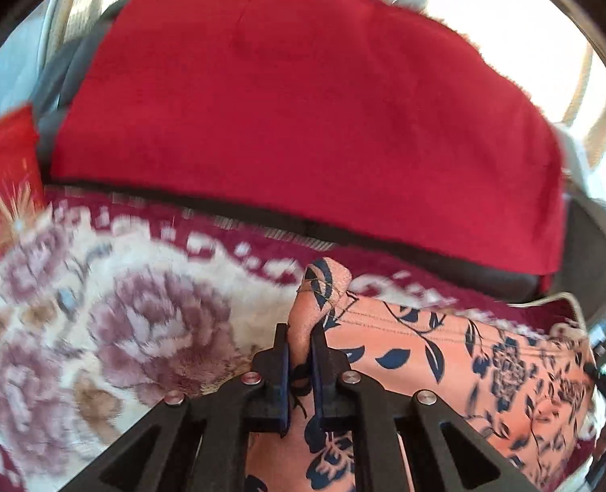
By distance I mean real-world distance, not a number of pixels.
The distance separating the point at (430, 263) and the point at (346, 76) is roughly 350 mm.
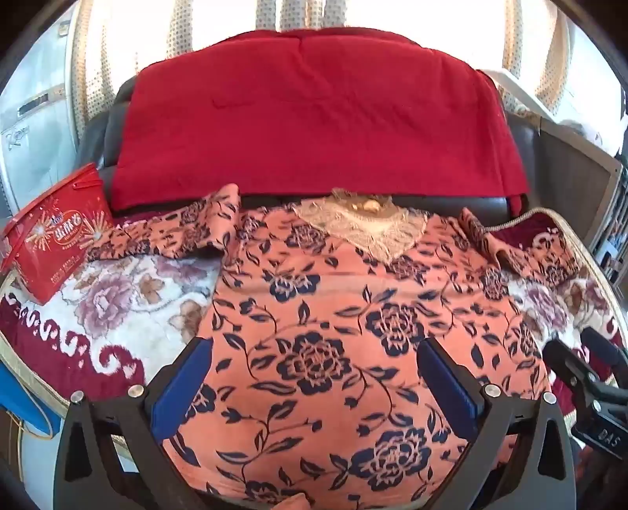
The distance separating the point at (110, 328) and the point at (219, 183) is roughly 399 mm.
